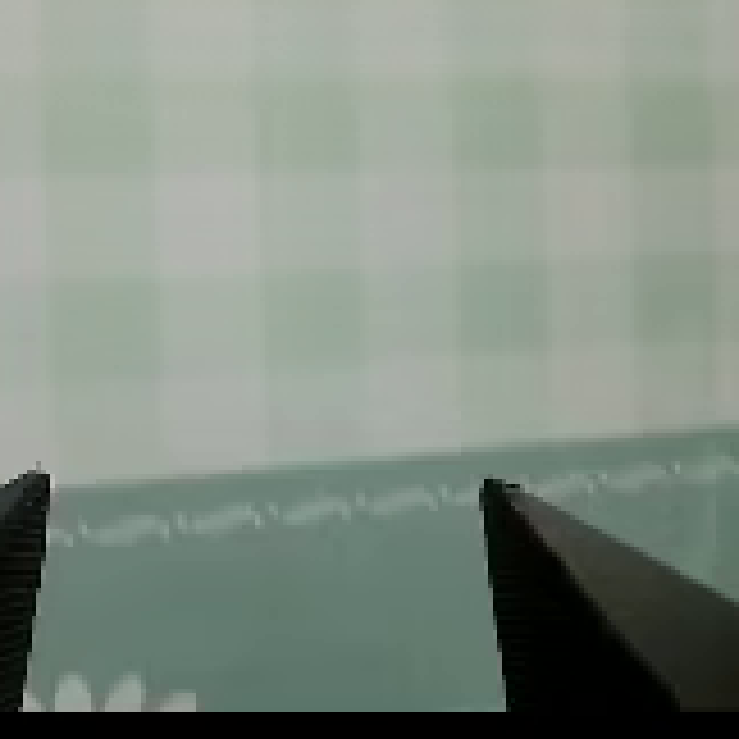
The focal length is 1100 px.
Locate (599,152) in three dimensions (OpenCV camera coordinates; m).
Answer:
(0.093, -0.088, 0.452)

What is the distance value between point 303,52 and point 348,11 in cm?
2.5

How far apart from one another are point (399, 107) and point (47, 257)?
0.478 feet

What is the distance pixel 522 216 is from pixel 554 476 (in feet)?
0.345

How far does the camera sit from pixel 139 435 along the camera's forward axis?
0.391 meters

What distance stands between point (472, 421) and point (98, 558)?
153 mm

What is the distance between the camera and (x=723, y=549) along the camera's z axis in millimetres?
479

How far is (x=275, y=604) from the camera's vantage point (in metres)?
0.411

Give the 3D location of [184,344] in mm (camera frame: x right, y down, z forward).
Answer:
(-67, -9, 395)

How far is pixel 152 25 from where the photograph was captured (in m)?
0.388

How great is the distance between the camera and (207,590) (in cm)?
40.1

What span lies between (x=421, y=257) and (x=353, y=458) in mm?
82

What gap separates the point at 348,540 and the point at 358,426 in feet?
0.143

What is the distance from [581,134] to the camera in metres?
0.449

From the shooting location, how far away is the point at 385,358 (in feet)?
1.387

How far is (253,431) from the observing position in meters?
0.405

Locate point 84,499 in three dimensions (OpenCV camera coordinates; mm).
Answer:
(-101, 46, 384)

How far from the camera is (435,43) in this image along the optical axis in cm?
42.6
